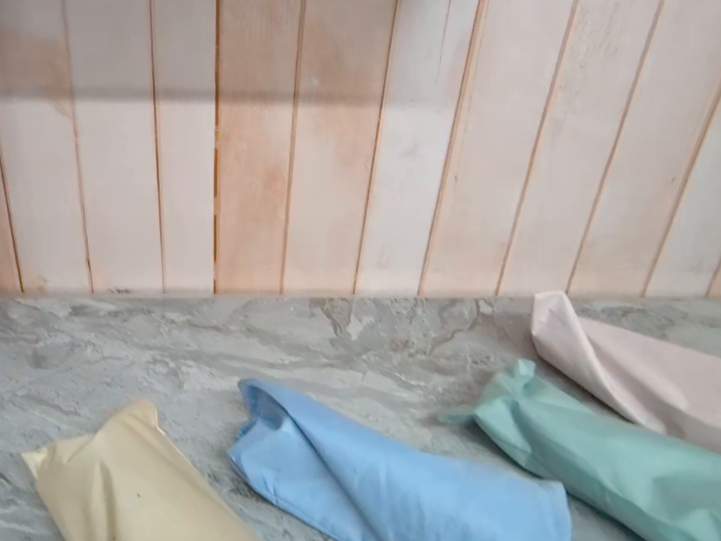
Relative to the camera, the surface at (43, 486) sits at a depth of 8.5in.
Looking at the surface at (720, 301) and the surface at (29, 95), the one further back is the surface at (720, 301).
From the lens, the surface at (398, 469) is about 9.6in away.
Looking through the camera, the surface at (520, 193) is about 20.7in away.
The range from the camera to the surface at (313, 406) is 10.7in.
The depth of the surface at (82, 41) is 14.2in.
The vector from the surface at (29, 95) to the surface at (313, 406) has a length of 12.3in.
